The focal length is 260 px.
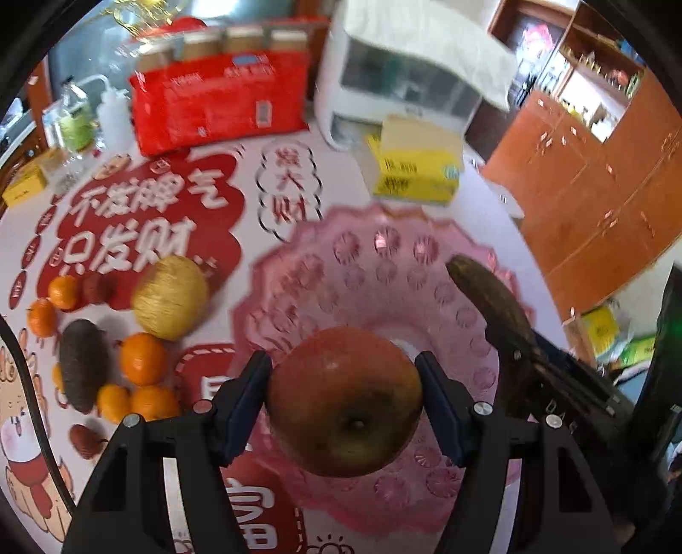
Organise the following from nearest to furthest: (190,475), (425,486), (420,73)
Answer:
(190,475) < (425,486) < (420,73)

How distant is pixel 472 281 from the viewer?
17.1cm

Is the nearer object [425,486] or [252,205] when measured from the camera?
[425,486]

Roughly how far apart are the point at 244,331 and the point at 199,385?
8.8cm

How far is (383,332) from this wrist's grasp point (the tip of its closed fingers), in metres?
0.123

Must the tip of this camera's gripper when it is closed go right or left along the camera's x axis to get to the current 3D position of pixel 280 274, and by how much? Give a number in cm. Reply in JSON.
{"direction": "left", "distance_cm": 4.2}

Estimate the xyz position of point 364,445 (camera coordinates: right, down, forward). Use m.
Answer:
(0.009, 0.056, 0.083)

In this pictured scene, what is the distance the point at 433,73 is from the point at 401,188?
204mm

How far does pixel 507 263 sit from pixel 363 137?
29.7 cm

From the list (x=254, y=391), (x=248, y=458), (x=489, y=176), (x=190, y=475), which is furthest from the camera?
(x=489, y=176)

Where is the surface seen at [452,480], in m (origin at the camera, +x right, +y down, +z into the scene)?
(0.085, 0.145, 0.145)

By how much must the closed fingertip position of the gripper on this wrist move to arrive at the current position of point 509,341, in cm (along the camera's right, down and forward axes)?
(10.8, -0.1, 0.9)

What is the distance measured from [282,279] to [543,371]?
0.176 meters

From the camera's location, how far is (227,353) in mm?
208

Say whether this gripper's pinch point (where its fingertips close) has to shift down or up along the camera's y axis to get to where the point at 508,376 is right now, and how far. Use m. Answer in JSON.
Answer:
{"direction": "down", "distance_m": 0.020}

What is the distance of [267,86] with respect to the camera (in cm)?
29.5

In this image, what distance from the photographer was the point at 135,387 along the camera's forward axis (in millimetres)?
169

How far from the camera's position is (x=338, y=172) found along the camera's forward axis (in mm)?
360

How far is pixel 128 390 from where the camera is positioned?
166 millimetres

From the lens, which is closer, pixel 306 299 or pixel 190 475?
pixel 190 475

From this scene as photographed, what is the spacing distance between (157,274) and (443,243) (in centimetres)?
26.3

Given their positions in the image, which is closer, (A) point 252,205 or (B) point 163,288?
(B) point 163,288

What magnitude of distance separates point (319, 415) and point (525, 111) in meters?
2.212

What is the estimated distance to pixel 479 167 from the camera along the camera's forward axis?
75.45 inches

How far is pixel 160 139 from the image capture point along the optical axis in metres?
0.287

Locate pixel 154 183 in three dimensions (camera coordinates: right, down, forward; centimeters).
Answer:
(-26.4, -15.1, 28.4)

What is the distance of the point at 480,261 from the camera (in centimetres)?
24.6
